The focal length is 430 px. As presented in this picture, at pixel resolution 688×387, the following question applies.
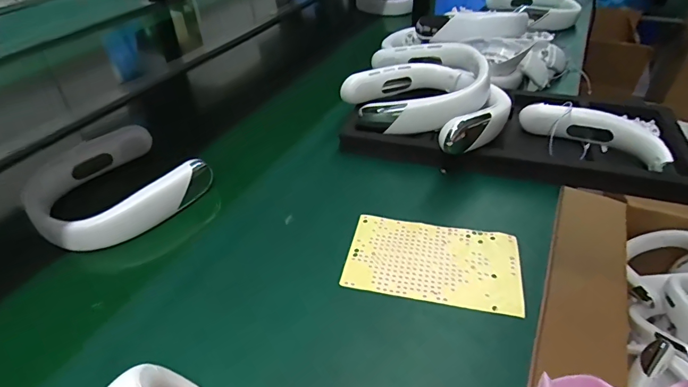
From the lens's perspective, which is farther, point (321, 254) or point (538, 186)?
point (538, 186)

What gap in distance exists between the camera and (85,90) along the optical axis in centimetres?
161.5

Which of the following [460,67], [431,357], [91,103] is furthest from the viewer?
[91,103]

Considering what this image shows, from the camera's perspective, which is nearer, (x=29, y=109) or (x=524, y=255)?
(x=524, y=255)

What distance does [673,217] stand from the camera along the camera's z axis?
3.371 feet

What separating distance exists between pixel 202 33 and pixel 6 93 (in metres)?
0.979

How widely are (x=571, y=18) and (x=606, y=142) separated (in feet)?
1.891

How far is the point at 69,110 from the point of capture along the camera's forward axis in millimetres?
1578

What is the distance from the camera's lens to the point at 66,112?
5.156 feet

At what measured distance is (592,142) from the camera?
61.7 centimetres

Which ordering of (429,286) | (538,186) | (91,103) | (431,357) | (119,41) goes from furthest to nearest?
(119,41) > (91,103) > (538,186) > (429,286) > (431,357)

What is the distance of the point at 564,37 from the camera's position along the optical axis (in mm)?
939

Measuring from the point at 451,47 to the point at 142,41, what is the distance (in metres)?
2.061

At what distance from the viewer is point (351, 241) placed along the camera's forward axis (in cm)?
50.8

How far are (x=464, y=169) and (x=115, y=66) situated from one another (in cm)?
214.7

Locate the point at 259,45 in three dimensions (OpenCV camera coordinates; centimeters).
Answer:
(-50.5, -87.8, 252.9)

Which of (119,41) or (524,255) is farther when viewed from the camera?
(119,41)

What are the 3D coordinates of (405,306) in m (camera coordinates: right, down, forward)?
(0.063, 0.114, 0.430)

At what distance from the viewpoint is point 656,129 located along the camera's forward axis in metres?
0.659

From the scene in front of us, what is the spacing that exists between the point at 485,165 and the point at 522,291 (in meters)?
0.206

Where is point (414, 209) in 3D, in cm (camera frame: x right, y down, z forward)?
(10.0, 2.3, 60.0)

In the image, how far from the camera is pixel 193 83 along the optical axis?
1996mm

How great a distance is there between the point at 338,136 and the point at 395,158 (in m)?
0.092
